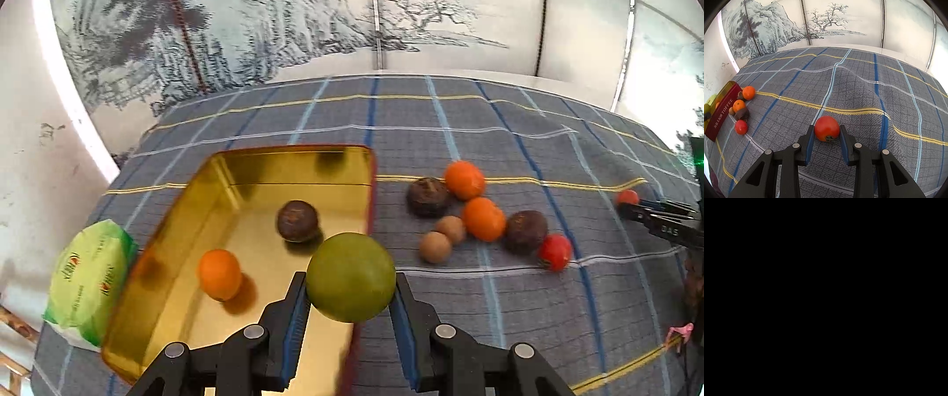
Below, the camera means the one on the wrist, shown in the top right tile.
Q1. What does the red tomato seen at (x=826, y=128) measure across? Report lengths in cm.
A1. 3.0 cm

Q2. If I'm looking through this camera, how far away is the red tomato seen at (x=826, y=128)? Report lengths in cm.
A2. 10.2 cm

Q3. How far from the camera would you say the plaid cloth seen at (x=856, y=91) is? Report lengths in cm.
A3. 14.8 cm

